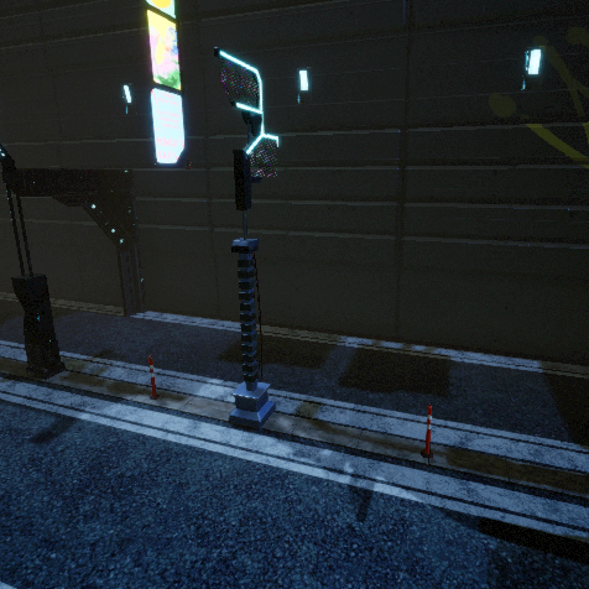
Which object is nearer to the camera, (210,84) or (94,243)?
(210,84)

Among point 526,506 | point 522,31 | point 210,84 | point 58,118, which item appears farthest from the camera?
point 58,118

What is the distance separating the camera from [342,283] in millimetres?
11832

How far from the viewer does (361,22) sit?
941 cm

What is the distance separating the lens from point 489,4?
8.32m

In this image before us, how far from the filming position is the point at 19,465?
723 cm

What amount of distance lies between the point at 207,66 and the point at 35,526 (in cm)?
1144

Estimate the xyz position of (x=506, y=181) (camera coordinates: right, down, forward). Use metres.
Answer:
(5.22, -2.79, 9.21)

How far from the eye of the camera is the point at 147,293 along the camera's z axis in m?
14.8

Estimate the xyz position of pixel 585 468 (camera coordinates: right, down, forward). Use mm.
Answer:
(4896, 2894, 6540)

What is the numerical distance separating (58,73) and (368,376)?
46.7ft

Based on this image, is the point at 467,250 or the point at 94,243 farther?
the point at 94,243

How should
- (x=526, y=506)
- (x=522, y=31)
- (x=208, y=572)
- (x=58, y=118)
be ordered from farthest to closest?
(x=58, y=118)
(x=522, y=31)
(x=526, y=506)
(x=208, y=572)

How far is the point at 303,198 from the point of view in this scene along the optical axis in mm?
11526

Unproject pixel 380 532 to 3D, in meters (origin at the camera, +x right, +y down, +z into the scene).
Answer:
(1.20, 3.23, 5.60)

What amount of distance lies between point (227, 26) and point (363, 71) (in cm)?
411

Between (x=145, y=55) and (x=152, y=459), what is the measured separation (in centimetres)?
1139

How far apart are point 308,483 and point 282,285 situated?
6947 millimetres

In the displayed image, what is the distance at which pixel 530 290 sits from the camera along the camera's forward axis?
9910mm

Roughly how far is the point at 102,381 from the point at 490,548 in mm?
8537

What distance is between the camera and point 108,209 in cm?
1261

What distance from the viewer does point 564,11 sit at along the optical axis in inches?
312

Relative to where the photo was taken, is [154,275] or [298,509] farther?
[154,275]
